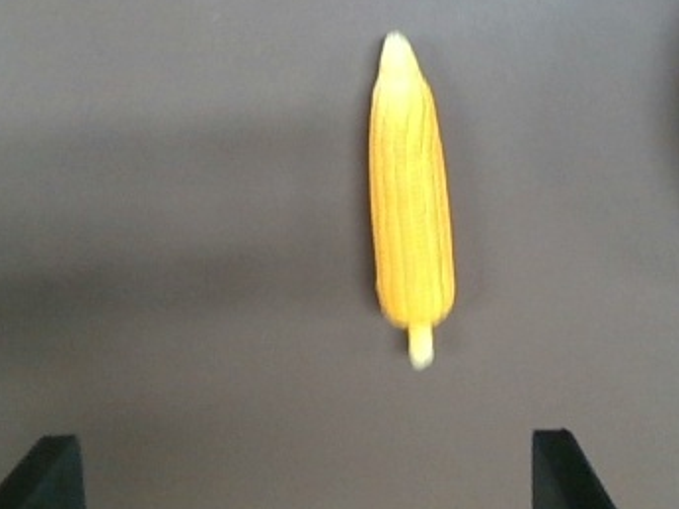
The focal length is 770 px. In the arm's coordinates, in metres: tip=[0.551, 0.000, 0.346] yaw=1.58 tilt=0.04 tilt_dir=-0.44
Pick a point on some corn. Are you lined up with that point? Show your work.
Corn: pixel (405, 146)
Spot straight below the gripper: (348, 175)
Gap right in the picture ≈ 0.035 m
Gap up in the picture ≈ 0.025 m
Picture right, in the arm's axes = (cos(yaw), sin(yaw)) = (cos(1.58), sin(1.58)) = (-0.009, 1.000)
Picture up, in the arm's axes = (-sin(yaw), cos(yaw)) = (-1.000, -0.009)
Move = gap right × picture right + gap up × picture up = 0.035 × (-0.009, 1.000) + 0.025 × (-1.000, -0.009) = (-0.025, 0.035) m
Goal = tip + move = (0.551, 0.000) + (-0.025, 0.035) = (0.526, 0.035) m
Length of the move = √((-0.025)² + 0.035²) = 0.043 m
Lined up (within 0.02 m)? 0.043 ≥ 0.02, so no
